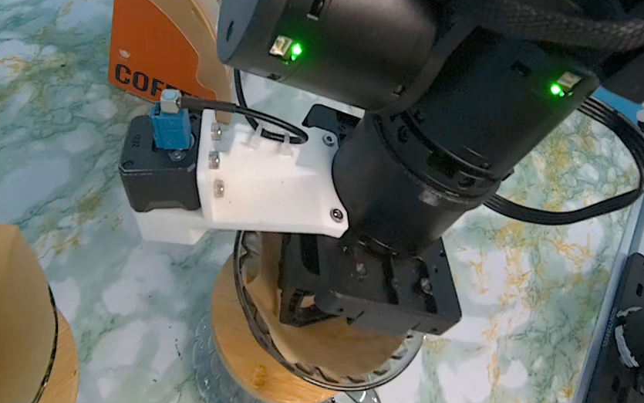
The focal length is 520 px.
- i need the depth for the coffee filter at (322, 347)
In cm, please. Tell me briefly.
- 25.6 cm from the camera.
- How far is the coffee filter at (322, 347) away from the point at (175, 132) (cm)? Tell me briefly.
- Somewhere around 12.1 cm.
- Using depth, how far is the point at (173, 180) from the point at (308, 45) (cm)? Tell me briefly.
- Just about 8.4 cm.
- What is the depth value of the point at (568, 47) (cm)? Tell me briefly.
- Maybe 15.2 cm.
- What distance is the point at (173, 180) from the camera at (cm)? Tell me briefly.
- Roughly 20.1 cm from the viewpoint.
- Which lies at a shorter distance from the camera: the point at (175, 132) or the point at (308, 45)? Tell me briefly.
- The point at (308, 45) is closer to the camera.
